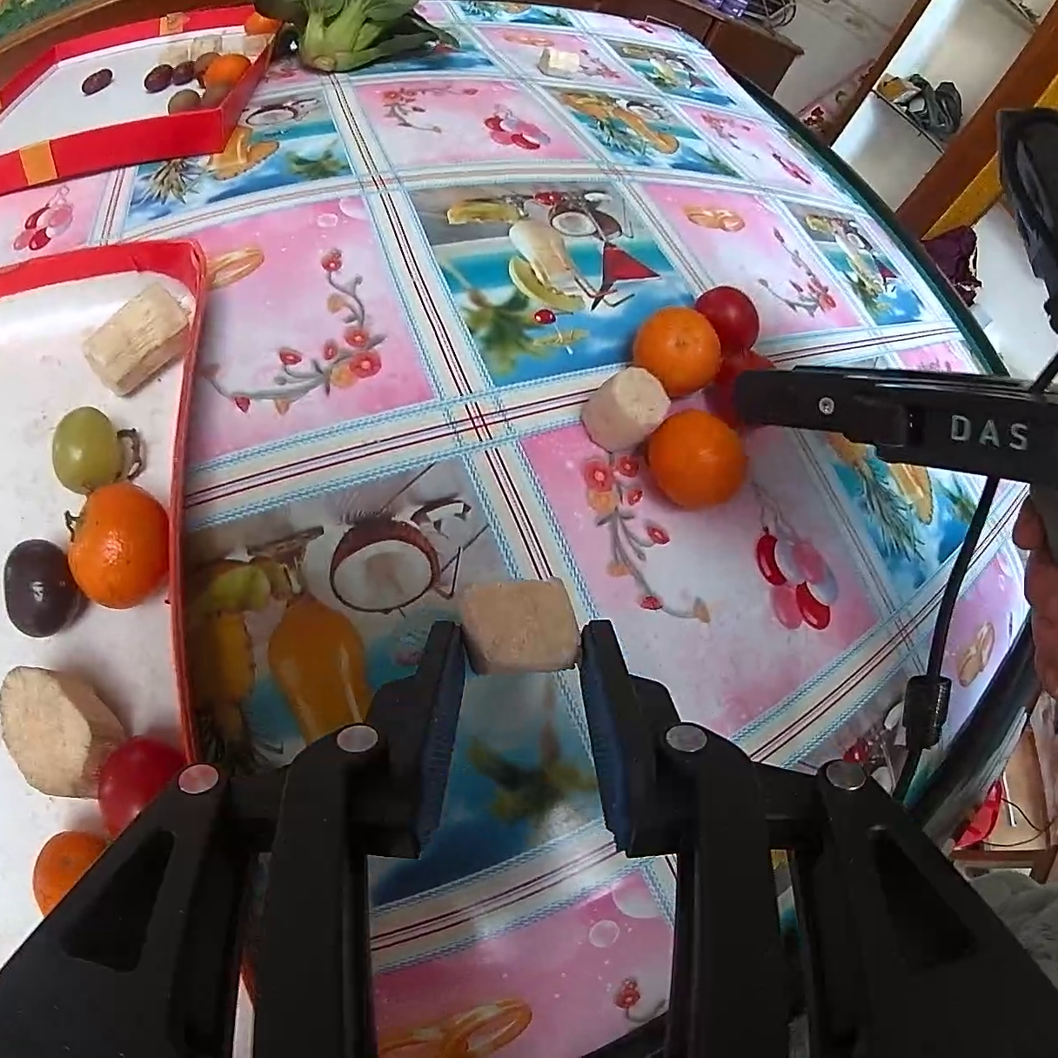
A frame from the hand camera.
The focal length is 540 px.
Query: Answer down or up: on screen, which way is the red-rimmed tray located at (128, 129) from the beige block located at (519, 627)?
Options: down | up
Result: up
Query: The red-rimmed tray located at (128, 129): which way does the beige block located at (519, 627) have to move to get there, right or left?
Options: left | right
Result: left
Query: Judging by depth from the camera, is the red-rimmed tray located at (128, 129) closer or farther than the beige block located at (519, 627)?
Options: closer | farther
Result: farther
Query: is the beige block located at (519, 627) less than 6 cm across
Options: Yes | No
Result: Yes
